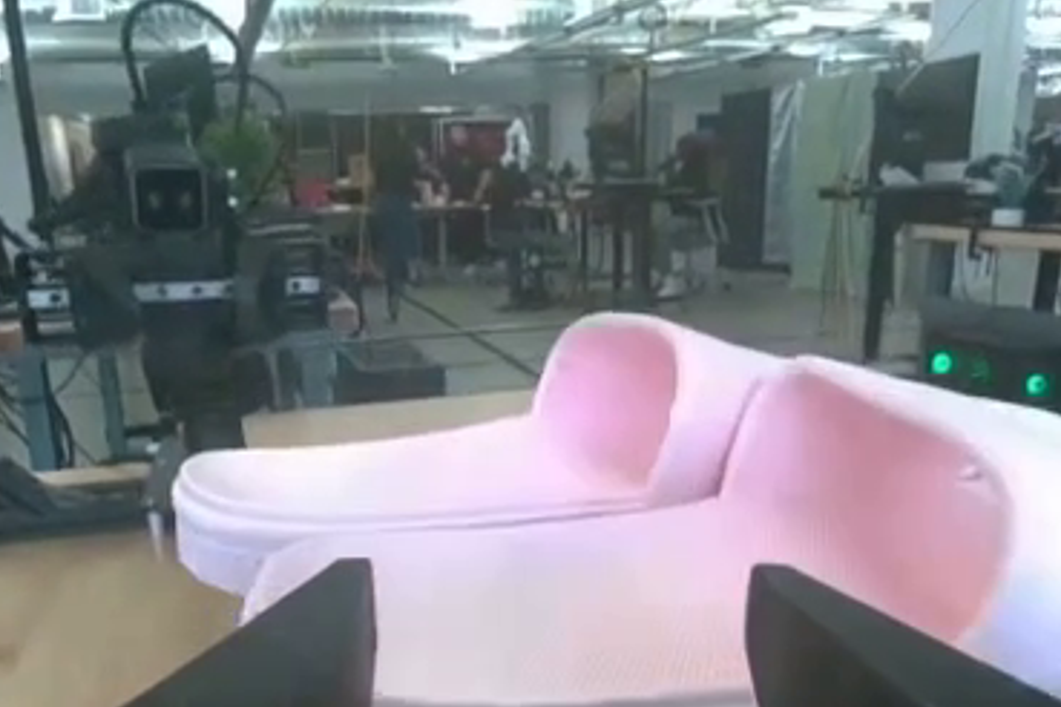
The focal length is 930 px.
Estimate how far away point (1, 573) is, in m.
0.67
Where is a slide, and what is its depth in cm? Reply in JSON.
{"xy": [619, 444], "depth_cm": 27.2}
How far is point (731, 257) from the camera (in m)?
4.49
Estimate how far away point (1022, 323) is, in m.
2.92
